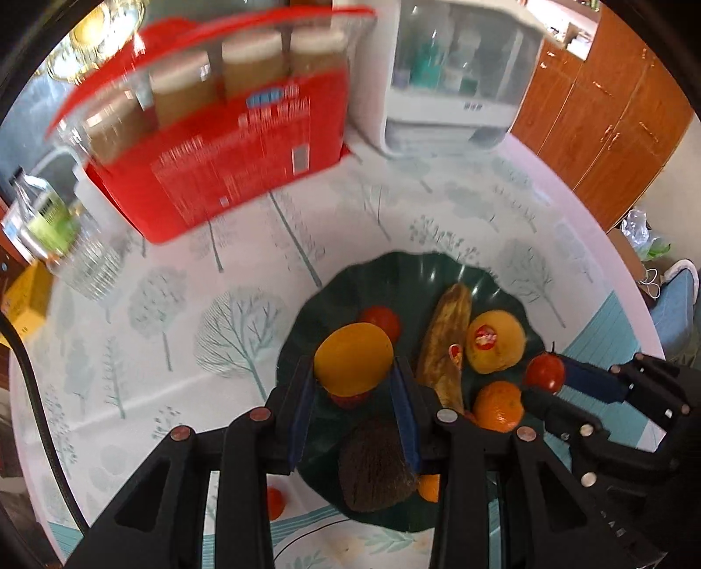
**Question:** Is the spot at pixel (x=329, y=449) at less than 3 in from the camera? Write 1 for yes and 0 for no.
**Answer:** 0

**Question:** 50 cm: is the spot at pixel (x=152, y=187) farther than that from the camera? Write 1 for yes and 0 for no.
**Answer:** 0

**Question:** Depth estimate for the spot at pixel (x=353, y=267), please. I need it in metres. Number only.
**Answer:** 0.230

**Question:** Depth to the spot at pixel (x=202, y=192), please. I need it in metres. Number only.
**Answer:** 0.239

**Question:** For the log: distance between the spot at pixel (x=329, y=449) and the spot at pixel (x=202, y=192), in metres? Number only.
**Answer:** 0.271

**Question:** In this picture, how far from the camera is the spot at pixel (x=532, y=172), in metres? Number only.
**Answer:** 0.367

